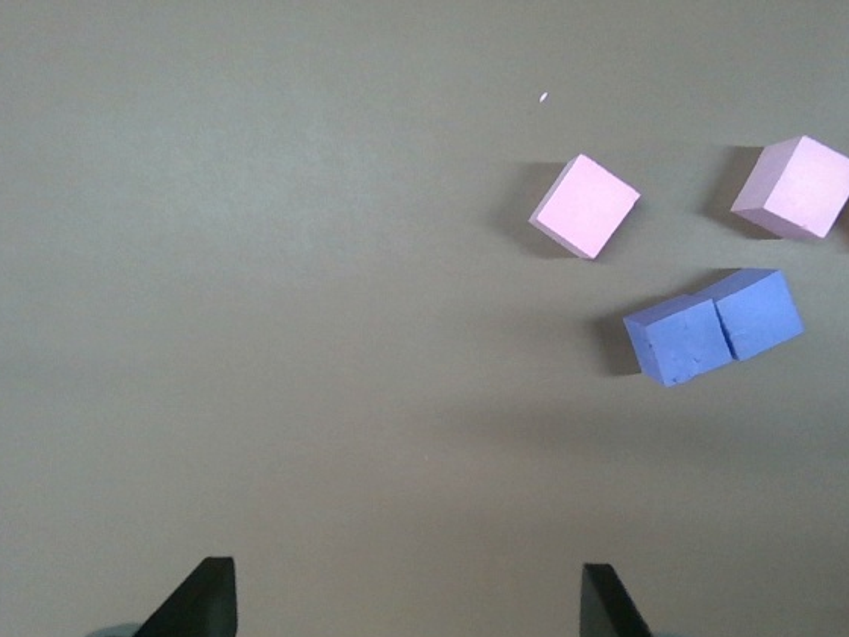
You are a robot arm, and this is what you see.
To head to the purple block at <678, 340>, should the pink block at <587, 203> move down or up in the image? Down
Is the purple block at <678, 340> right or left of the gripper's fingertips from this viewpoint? Right
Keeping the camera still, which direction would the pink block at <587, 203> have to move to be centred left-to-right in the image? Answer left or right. Left
